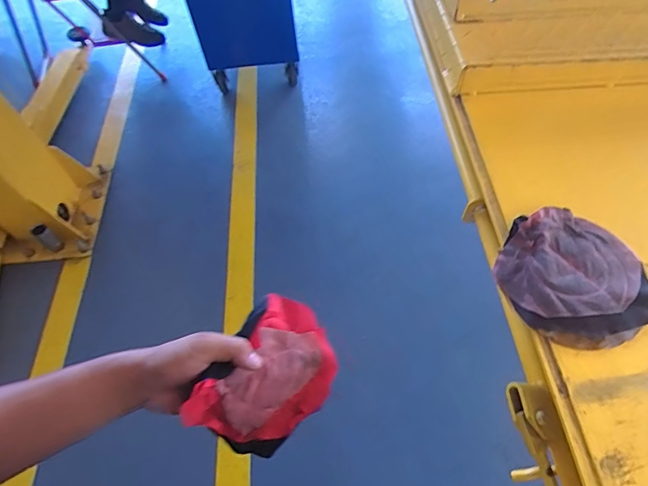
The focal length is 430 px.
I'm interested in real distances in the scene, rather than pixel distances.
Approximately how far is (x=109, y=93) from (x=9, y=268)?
1010 mm

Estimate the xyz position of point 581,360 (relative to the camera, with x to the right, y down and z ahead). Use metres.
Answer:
(0.261, 0.119, 0.410)

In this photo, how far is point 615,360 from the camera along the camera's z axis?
0.407m

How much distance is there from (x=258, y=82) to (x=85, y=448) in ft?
5.659

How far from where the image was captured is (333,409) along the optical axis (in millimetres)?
1408

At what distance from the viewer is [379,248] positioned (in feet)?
6.799

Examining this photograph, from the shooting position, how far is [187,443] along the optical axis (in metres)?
1.186

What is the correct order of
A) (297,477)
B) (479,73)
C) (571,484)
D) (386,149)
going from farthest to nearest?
(386,149)
(297,477)
(479,73)
(571,484)

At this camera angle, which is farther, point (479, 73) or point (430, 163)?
point (430, 163)

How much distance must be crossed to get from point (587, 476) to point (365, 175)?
1.859 meters

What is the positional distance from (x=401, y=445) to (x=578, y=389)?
3.405 feet

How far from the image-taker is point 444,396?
1.346 metres

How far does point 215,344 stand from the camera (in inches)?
16.24

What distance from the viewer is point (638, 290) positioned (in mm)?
439

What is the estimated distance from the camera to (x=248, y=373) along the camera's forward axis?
1.476ft

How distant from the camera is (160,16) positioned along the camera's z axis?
238.5 cm

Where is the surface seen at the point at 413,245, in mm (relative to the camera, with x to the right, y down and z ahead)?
(421, 12, 1955)

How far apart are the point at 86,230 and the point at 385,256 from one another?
129.9cm

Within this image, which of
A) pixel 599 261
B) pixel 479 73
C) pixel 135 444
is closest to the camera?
pixel 599 261

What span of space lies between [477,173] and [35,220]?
1.688 meters

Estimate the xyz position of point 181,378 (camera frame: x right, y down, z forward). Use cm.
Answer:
(-13.2, 12.7, 41.3)

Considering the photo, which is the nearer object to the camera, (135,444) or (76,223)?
(135,444)

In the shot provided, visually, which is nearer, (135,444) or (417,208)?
(135,444)
